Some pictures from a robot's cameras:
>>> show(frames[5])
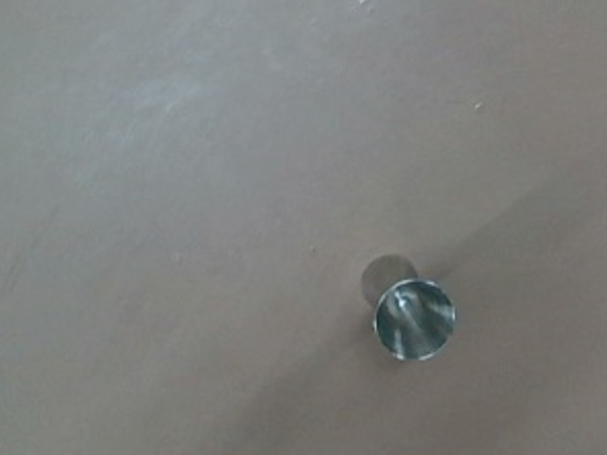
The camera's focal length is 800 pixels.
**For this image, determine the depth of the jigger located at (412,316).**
About 0.474m.

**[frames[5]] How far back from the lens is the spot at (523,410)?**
About 0.588m.

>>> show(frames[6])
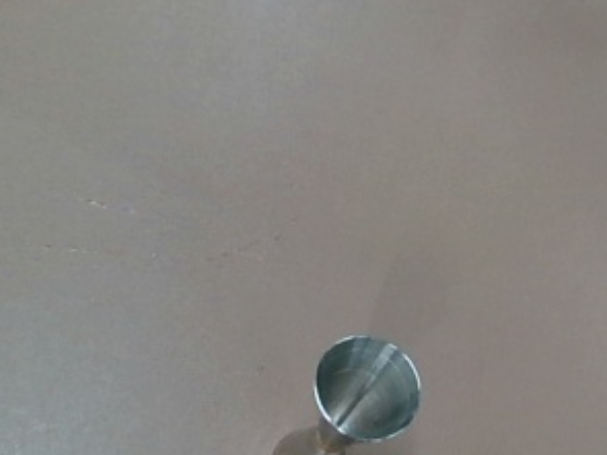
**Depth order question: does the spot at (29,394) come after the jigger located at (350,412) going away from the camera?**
Yep.

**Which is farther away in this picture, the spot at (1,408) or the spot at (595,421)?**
The spot at (595,421).

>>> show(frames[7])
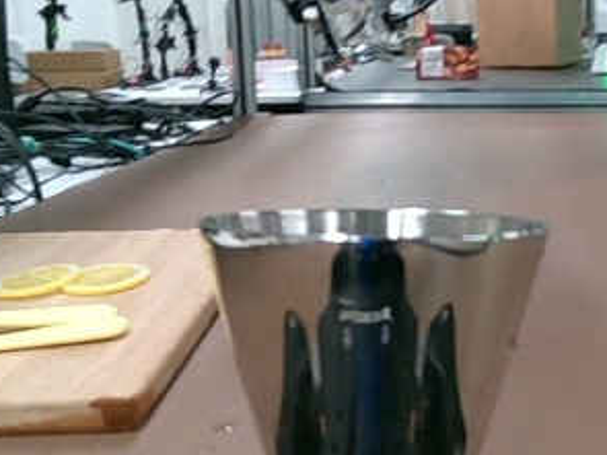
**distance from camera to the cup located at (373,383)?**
About 0.100m.

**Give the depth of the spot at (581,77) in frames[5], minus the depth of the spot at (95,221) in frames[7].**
-0.292m.

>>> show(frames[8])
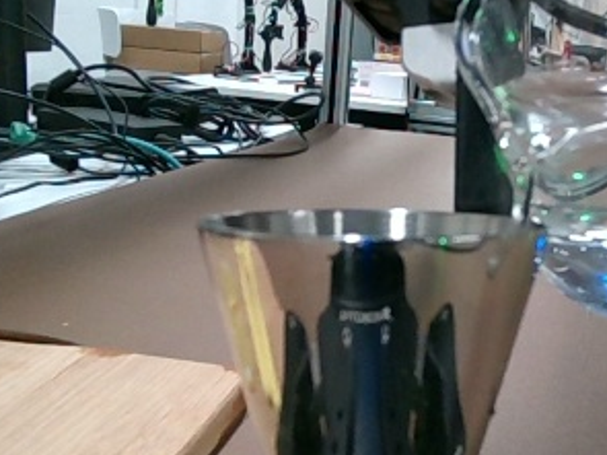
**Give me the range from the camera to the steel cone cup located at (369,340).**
About 0.096m.

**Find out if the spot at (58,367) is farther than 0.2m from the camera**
Yep.

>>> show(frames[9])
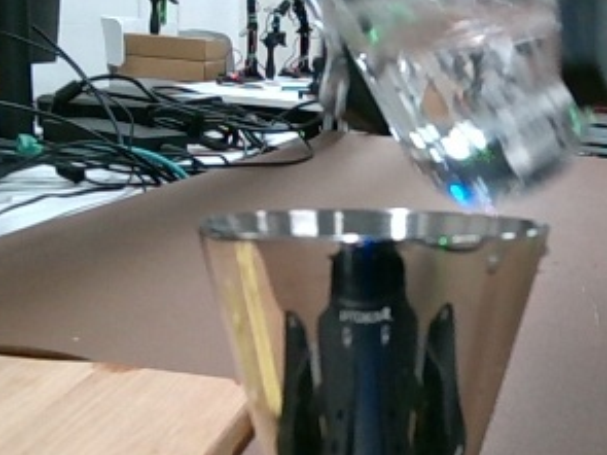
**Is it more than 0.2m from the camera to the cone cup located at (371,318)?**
Nope.

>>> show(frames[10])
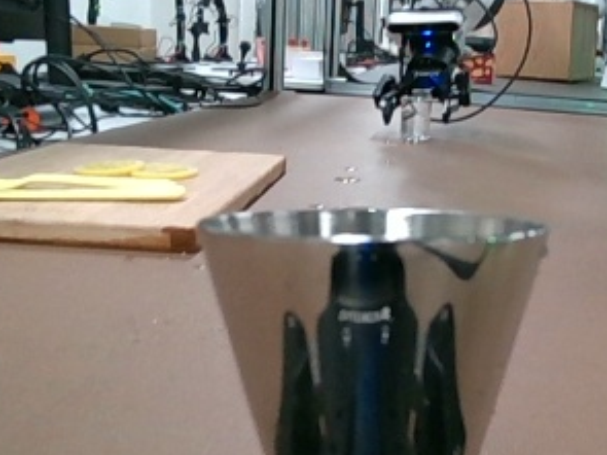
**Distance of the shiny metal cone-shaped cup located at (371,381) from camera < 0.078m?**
Nope.

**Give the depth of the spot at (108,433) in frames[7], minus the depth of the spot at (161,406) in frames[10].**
0.074m.

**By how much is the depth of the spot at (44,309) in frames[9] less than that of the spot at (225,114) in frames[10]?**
0.887m.

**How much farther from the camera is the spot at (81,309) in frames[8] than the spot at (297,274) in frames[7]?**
0.376m.

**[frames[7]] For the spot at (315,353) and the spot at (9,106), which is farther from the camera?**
The spot at (9,106).

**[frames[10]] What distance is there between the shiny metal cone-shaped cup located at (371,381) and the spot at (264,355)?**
About 0.015m.

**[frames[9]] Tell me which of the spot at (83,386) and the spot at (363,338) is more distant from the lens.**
The spot at (83,386).

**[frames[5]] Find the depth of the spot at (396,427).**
About 0.587m.

